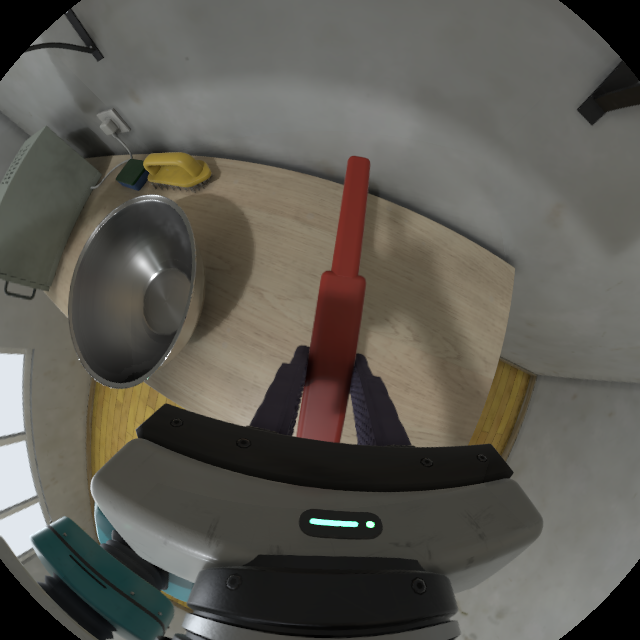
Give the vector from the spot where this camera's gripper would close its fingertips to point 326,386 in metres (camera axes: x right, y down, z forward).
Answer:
(-0.003, 0.013, -0.030)

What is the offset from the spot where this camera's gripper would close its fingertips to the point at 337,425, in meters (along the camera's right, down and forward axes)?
(0.005, 0.045, -0.032)

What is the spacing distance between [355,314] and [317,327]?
3.0cm

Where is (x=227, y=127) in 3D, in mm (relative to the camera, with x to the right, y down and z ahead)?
(-160, -332, 300)

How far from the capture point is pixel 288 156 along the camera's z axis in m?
0.35

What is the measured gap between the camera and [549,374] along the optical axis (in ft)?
3.01

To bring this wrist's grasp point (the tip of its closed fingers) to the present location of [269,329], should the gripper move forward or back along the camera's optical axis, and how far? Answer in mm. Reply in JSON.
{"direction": "forward", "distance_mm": 138}

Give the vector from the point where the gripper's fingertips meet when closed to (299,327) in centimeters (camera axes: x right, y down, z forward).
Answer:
(-3.8, -2.6, 13.8)

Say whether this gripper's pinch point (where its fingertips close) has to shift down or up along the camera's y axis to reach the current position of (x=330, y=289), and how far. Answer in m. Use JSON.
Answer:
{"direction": "up", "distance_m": 0.059}

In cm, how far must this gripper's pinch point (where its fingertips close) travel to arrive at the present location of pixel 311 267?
18.8

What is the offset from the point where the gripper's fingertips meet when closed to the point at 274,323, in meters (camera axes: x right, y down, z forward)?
(-0.074, -0.031, 0.139)

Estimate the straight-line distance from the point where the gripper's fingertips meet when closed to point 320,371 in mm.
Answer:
31

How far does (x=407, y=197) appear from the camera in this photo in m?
0.35

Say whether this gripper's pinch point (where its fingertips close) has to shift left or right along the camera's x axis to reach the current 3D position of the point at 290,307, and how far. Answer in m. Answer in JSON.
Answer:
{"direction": "left", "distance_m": 0.051}

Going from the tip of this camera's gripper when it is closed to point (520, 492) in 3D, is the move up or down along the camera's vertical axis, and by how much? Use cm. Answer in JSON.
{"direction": "down", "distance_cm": 1.8}

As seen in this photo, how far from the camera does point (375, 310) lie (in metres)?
0.34

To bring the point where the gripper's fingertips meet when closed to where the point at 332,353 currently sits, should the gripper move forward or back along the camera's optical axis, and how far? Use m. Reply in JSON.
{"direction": "back", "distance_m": 0.029}

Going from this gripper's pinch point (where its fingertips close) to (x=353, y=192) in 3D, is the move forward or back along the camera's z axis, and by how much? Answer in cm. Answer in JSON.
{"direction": "back", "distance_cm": 2.1}

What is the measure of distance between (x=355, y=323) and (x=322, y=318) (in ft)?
0.08

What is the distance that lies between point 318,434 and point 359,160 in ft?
0.79
